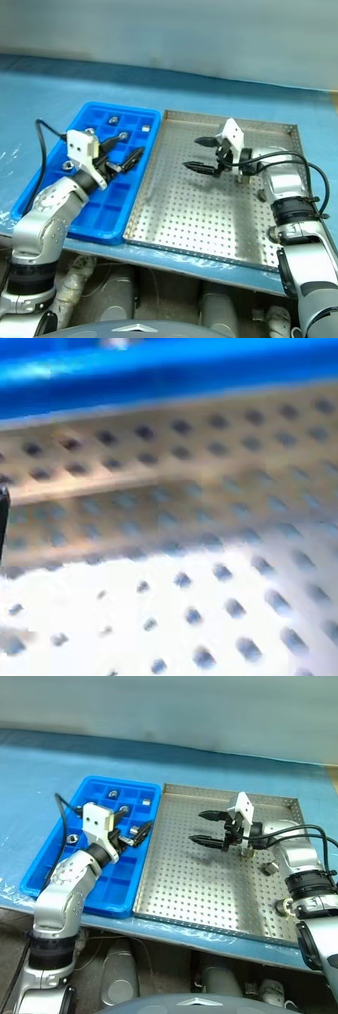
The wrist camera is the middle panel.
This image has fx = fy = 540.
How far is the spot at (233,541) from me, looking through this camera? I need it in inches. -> 8.0
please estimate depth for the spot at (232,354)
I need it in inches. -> 7.4
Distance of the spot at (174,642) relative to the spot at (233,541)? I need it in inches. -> 1.8
